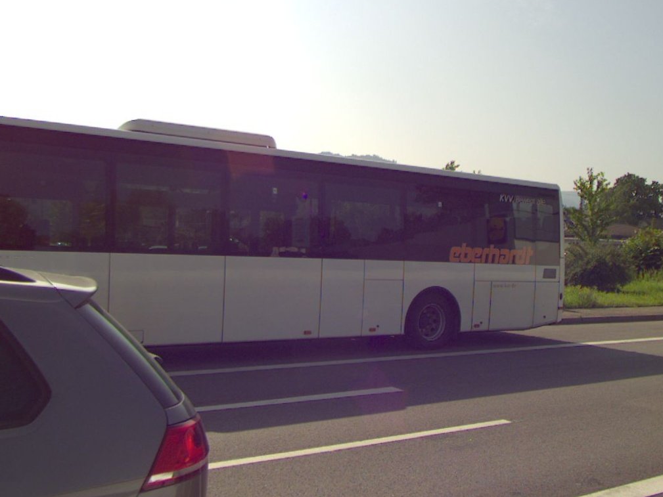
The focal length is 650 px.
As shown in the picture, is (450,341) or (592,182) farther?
(592,182)

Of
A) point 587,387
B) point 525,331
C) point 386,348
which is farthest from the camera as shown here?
point 525,331

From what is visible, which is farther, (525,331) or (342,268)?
(525,331)

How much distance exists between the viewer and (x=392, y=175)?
34.4 feet

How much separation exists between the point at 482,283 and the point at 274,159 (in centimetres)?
443

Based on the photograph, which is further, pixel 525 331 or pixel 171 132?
pixel 525 331

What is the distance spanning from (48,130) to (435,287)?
6.70 metres

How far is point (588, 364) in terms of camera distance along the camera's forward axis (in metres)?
9.25

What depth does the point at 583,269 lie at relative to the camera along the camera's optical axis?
23.3m

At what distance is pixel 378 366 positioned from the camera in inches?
335

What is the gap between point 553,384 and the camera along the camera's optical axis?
25.3ft

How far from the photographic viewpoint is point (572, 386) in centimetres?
764

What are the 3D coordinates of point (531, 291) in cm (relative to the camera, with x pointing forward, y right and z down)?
(1208, 376, 77)

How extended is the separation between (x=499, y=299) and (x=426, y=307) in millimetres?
1461

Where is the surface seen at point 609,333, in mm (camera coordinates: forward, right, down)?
(12980, 5619, 1653)

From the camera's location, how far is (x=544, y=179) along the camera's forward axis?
12.3m

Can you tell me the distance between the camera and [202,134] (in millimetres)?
8844

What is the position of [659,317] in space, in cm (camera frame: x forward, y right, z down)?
(1702, 868, 175)

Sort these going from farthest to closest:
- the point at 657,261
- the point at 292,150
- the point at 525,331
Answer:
the point at 657,261 → the point at 525,331 → the point at 292,150

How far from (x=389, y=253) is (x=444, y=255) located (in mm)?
1112

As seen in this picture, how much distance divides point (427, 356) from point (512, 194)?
3903 millimetres

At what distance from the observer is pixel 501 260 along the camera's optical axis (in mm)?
11644

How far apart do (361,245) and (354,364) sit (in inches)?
75.6
